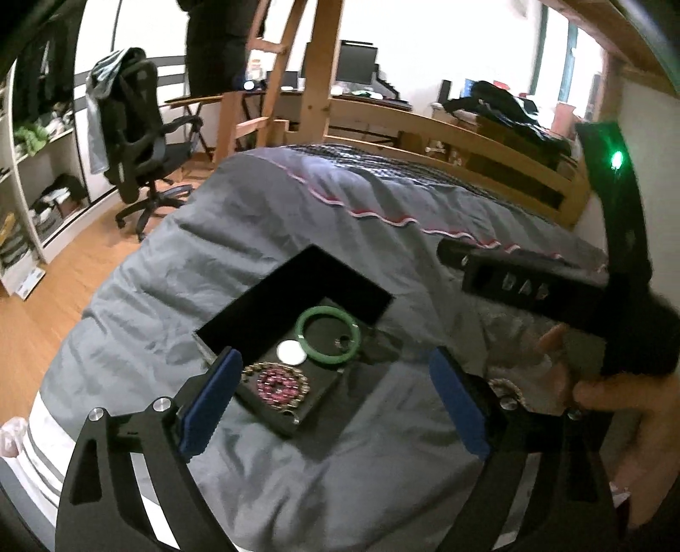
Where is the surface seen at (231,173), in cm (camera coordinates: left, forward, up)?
(15.3, 33.3, 15.8)

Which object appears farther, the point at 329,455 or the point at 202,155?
the point at 202,155

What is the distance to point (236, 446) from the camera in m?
0.182

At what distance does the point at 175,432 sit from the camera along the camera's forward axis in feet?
0.198

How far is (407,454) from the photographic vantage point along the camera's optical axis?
20.1 centimetres

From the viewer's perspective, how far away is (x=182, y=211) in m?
0.283

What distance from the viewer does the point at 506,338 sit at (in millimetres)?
322

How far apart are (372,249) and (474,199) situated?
15.79 inches

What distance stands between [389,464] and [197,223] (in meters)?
0.334

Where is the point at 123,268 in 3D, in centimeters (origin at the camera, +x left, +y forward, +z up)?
(25.8, 23.7, 1.8)

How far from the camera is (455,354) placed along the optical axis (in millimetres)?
293

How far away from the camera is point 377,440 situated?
0.215 m

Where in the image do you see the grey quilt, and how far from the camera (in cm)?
[298,212], 39.4 cm

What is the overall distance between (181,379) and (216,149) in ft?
2.085

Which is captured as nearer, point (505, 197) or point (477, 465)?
point (477, 465)

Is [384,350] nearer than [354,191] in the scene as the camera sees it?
Yes

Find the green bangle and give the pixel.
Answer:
(330, 338)

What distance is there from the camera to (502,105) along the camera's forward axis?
75.4 centimetres

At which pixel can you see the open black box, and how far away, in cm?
(293, 327), 30.1 cm

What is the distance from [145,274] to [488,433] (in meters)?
0.327
